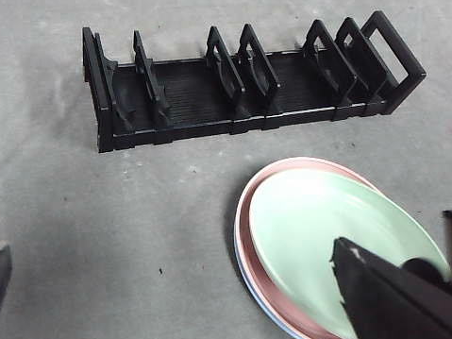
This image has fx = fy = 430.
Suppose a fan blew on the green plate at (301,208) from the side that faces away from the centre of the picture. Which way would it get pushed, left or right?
Left
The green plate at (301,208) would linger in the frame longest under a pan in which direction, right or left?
Right
